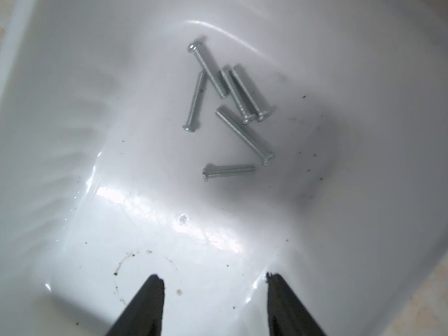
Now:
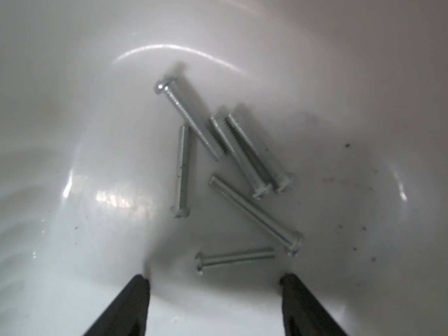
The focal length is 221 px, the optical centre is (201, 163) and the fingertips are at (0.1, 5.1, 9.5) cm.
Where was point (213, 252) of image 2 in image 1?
[214, 166]
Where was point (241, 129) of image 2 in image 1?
[238, 78]
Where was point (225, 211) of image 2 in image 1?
[223, 134]
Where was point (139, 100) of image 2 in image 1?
[174, 57]
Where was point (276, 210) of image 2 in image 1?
[257, 136]
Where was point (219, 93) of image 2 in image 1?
[226, 56]
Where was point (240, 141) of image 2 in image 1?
[237, 86]
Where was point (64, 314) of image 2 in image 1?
[105, 207]
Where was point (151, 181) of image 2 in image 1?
[175, 110]
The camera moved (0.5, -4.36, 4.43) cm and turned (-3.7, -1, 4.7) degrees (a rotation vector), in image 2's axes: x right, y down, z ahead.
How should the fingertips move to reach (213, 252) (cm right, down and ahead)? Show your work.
Match in image 1: (214, 166)
Lens distortion: small
With the camera's turn undone = (214, 166) rotated by (3.7, 1, -4.7) degrees = (218, 150)
Shift in y = 150 - 252 = -102 px
Pixels from centre = 150 - 163 = -13 px
Depth = (focal length × move down - pixels from centre × move ahead) / shift = (221 × (-4.36) - (-13) × 4.43) / (-102) = (-963.56 - (-57.59)) / (-102) = -905.97 / (-102) = 8.9 cm
Right of the camera ≈ 0.5 cm
Down from the camera ≈ 3.3 cm
From the fingertips = (right, down, depth) - fingertips = (0.5, 3.3, 8.9) - (0.1, 5.1, 9.5) = (0.4, -1.8, -0.6) cm
Would closing now pinch that exact spot? no
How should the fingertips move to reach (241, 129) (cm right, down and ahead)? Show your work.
Match in image 1: (238, 78)
Lens distortion: small, but non-square pixels can throw off triangulation
Depth by eye ≈ 7.8 cm
Right of the camera = (x - centre x) × depth / focal length = (241 - 201) × 7.8 / 221 = 1.4 cm
Down from the camera = (y - centre y) × depth / focal length = (129 - 163) × 7.8 / 221 = -1.2 cm
From the fingertips = (right, down, depth) - fingertips = (1.4, -1.2, 7.8) - (0.1, 5.1, 9.5) = (1.3, -6.3, -1.7) cm
Would closing now pinch that exact spot? no
